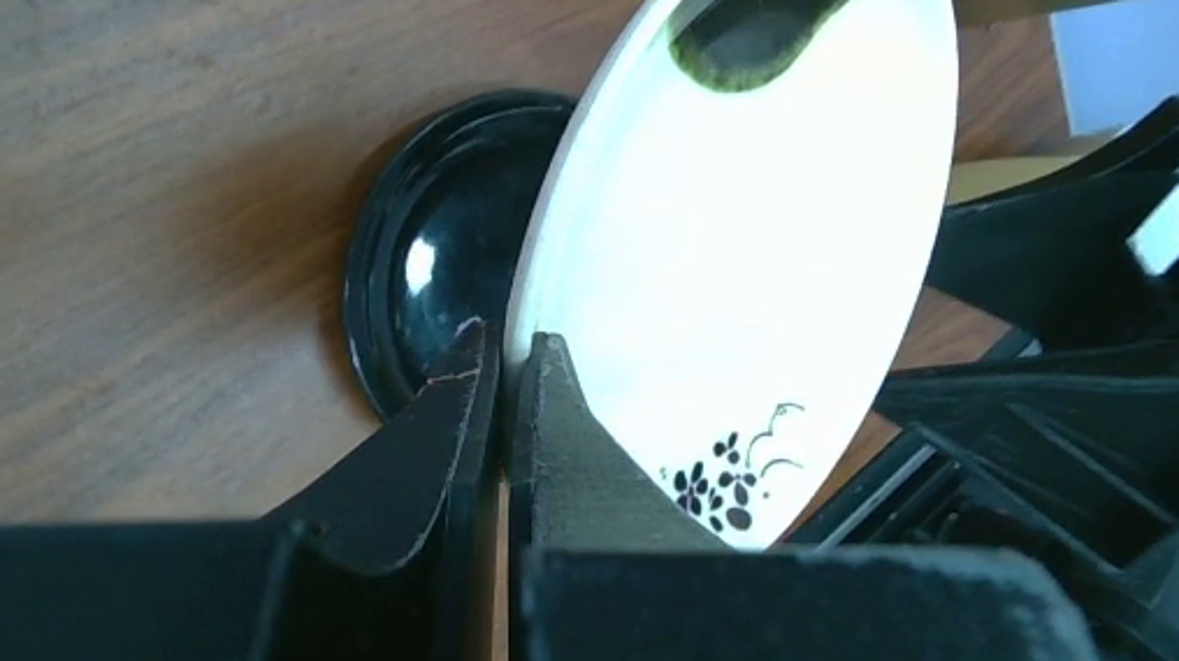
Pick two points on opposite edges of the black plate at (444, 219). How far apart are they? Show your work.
Physical size ≈ 12.2 cm
Edge pixels: (382, 416), (488, 94)
Size in pixels = sqrt((488 - 382)^2 + (416 - 94)^2) = 339 px
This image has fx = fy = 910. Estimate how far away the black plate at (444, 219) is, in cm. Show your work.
Depth = focal length * physical size / size in pixels = 910 * 12.2 / 339 = 32.7 cm
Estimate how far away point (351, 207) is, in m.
0.33
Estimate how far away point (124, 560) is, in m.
0.03
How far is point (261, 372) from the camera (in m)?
0.31
